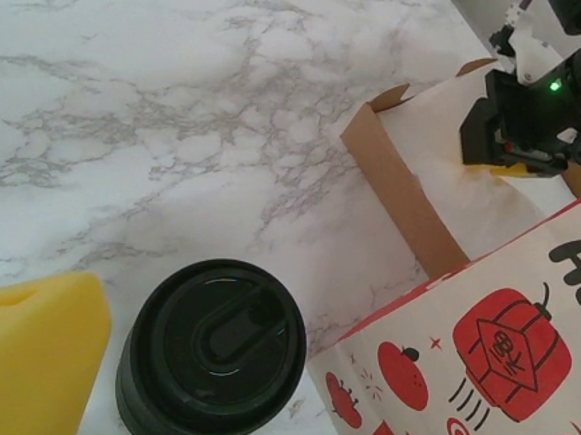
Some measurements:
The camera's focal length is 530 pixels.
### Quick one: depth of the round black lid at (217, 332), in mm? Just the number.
256

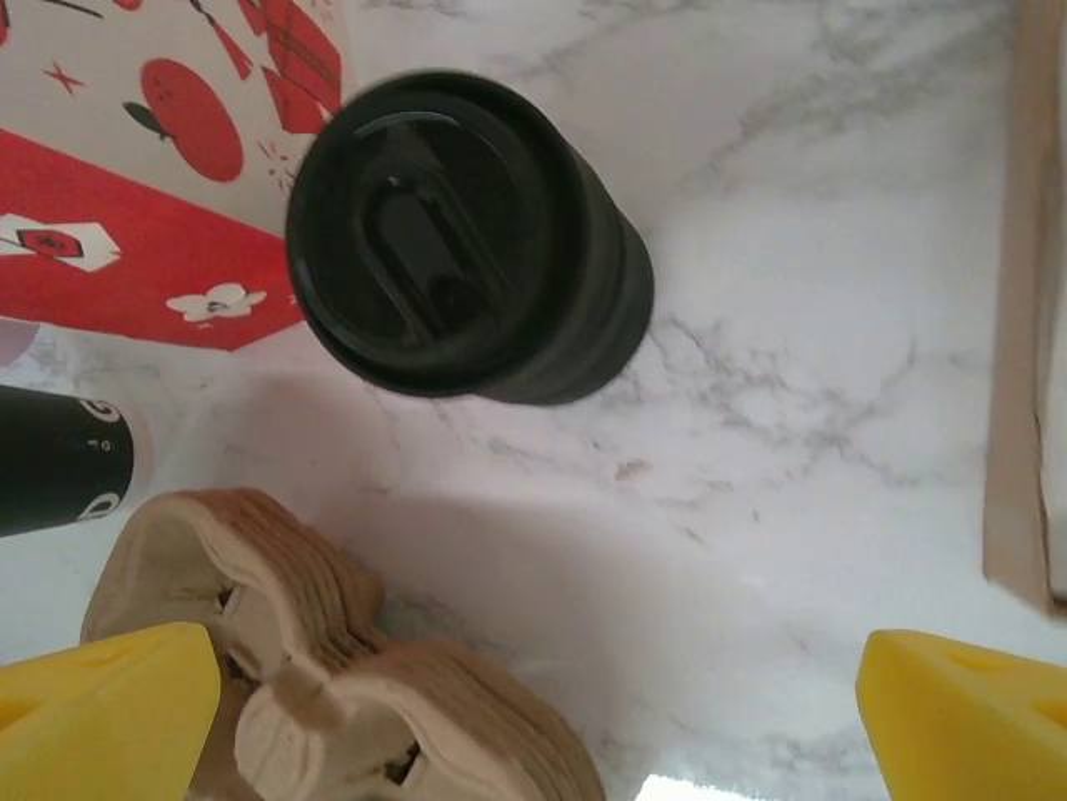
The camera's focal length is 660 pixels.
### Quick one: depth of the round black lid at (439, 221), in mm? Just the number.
166

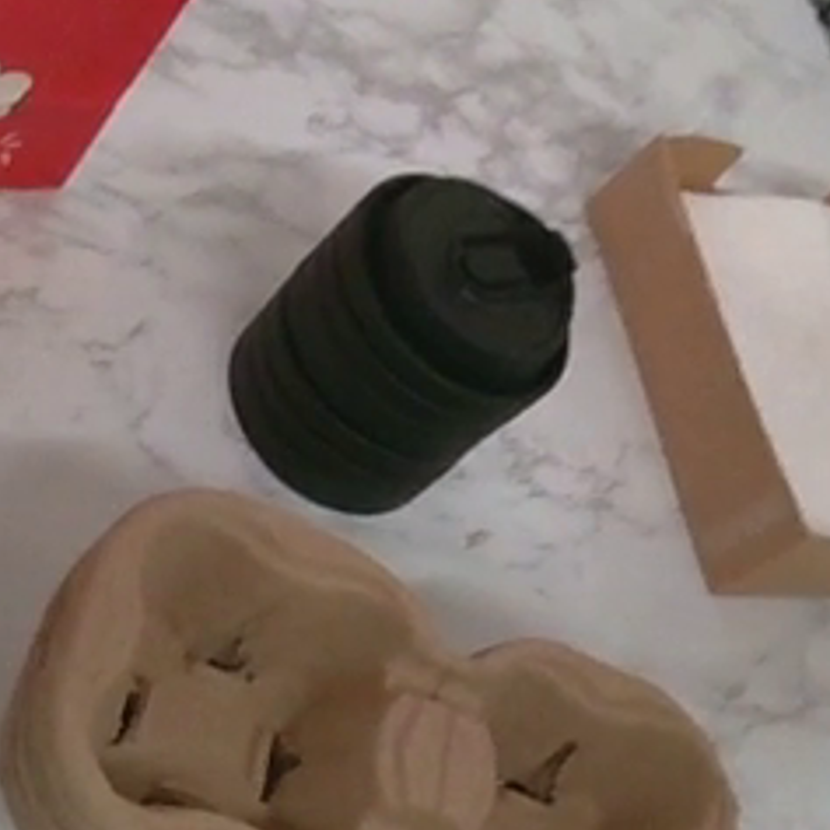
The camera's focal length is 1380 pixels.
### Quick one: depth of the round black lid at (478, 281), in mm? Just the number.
441

